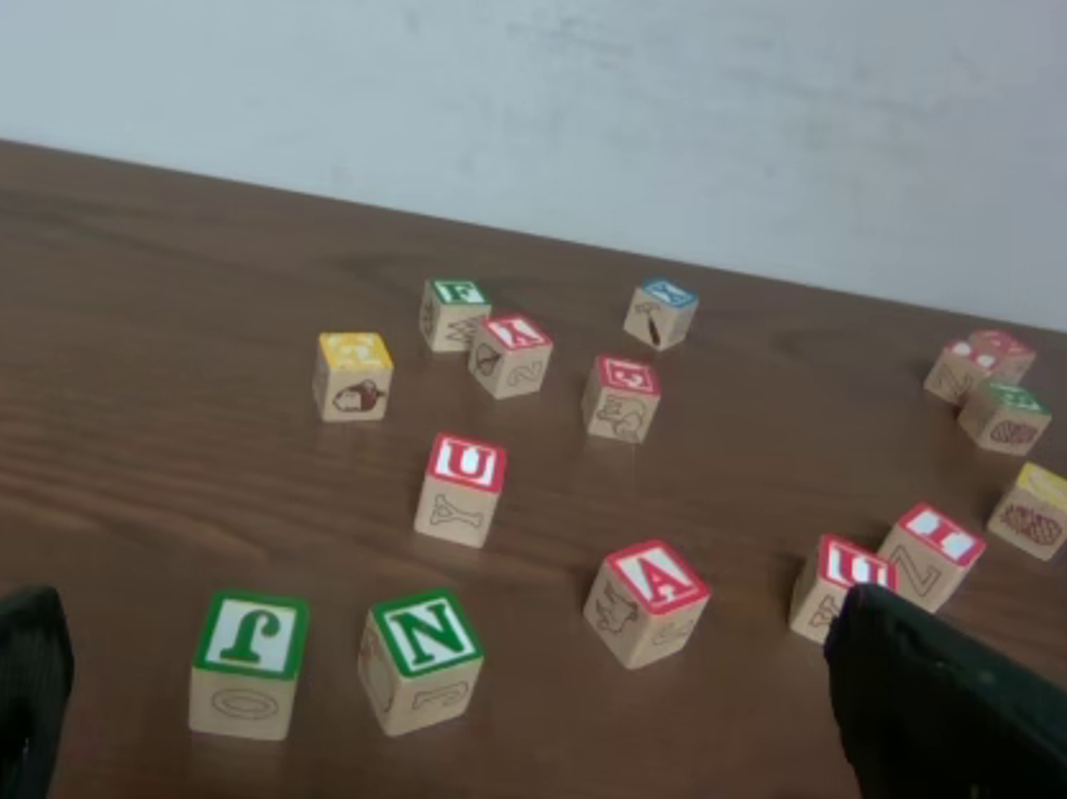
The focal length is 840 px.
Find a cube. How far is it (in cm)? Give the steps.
Pixel: (246, 661)
Endpoints: (234, 735), (258, 596)
Span in pixels = √((258 − 234)² + (735 − 596)²) = 141 px
True span ≈ 4.0 cm
Depth = focal length × true span ÷ span in pixels = 840 × 4.0 ÷ 141 = 23.8 cm
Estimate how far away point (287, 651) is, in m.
0.24
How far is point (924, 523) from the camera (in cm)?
35.7
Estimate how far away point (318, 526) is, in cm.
33.0
